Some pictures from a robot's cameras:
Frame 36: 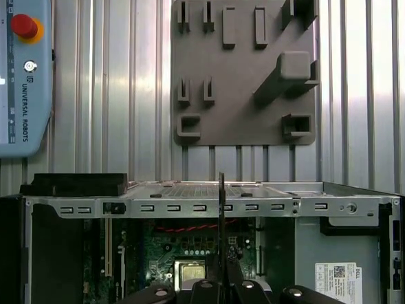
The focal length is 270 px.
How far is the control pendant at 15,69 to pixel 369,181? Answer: 528 millimeters
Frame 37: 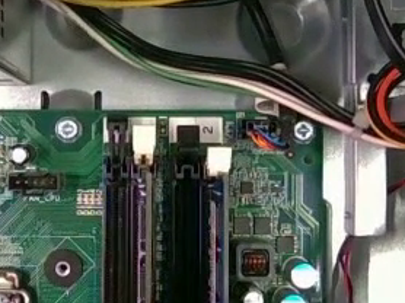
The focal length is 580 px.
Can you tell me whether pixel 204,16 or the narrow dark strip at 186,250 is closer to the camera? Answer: the narrow dark strip at 186,250
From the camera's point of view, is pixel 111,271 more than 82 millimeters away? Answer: yes
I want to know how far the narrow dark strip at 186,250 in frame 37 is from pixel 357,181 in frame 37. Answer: 63 millimeters
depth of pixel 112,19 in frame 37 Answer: 179 millimeters
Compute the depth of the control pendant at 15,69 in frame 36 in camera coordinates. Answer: 372 millimeters
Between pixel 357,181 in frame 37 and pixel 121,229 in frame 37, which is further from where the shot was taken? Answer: pixel 357,181 in frame 37
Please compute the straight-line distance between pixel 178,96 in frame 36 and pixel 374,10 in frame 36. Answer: 327 millimeters
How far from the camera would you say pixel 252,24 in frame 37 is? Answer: 191 millimeters
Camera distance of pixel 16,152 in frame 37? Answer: 168 millimeters
